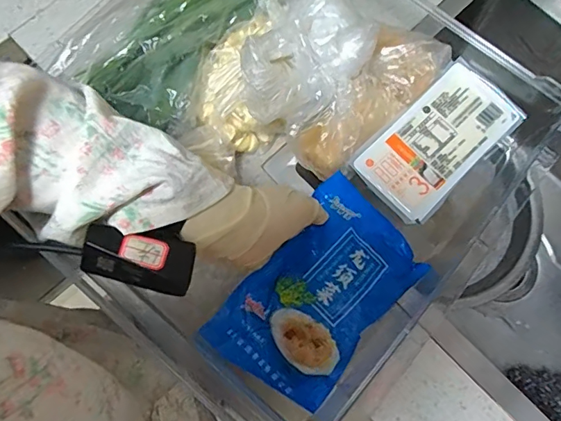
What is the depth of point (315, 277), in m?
0.402
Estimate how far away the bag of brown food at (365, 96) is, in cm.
43.3
